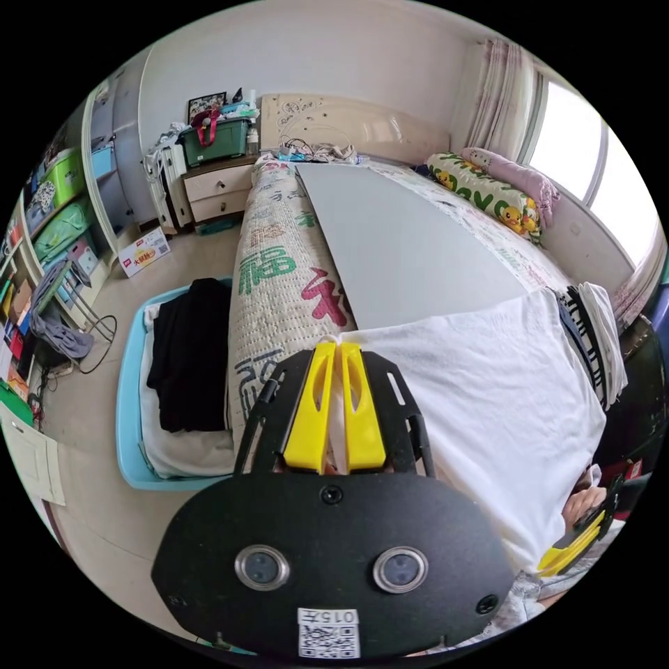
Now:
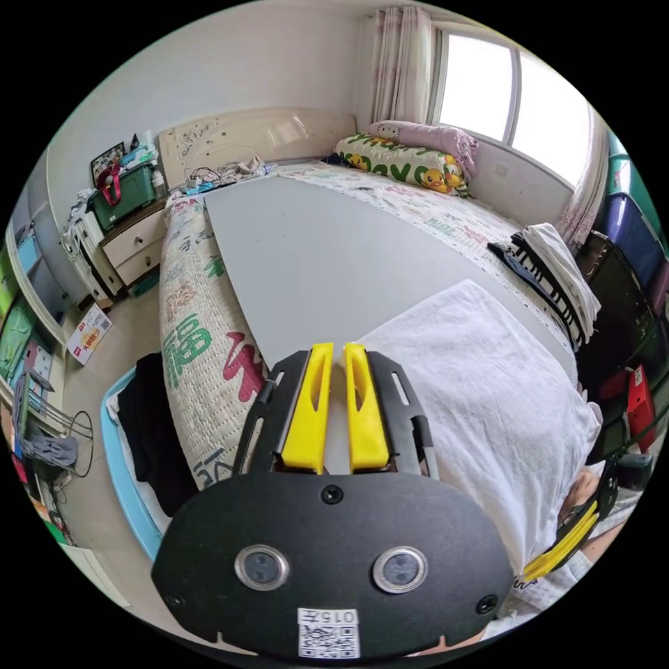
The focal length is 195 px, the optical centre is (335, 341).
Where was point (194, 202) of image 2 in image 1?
[286, 167]
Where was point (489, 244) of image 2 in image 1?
[546, 288]
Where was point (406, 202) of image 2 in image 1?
[482, 228]
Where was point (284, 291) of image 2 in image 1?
[370, 253]
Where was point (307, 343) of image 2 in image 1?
[385, 294]
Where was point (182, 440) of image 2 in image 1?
[233, 339]
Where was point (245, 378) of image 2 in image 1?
[321, 303]
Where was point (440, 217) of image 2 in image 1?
[510, 250]
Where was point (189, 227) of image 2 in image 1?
[281, 184]
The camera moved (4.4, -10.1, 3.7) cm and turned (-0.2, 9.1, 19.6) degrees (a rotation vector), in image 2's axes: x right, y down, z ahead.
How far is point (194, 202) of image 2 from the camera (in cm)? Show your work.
In image 1: (286, 167)
Lens distortion: too large to triangulate
Estimated depth ≈ 94.2 cm
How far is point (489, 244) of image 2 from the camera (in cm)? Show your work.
In image 1: (546, 288)
Lens distortion: too large to triangulate
Estimated depth ≈ 61.1 cm
